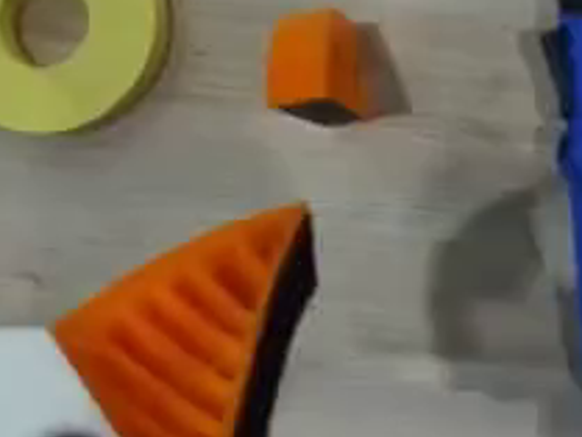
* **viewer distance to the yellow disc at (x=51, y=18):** 443mm
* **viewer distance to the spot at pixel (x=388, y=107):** 414mm
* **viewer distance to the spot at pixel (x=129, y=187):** 439mm
